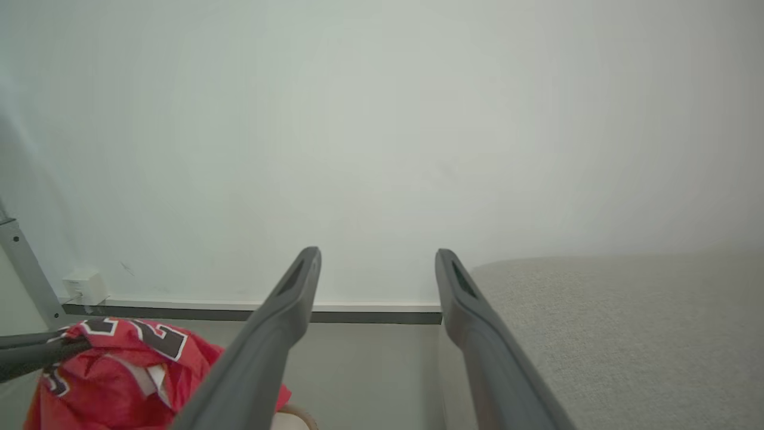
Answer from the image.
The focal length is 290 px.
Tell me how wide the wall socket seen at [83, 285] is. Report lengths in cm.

about 10.1 cm

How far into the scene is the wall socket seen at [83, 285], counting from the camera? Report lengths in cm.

about 81.5 cm

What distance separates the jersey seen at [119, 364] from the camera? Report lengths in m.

about 0.235 m

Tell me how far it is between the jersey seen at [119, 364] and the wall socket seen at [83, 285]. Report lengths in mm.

about 866 mm

